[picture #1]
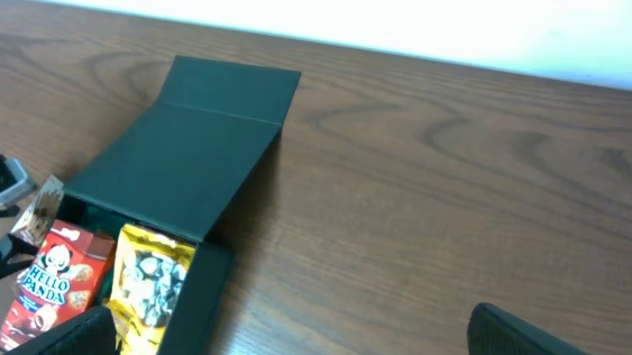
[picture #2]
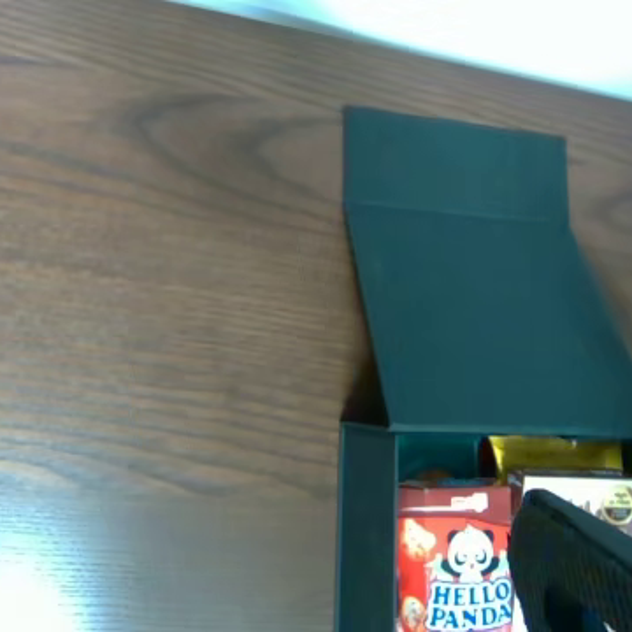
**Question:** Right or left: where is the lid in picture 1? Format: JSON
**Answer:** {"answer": "left"}

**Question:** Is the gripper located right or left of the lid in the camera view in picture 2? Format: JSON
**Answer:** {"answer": "left"}

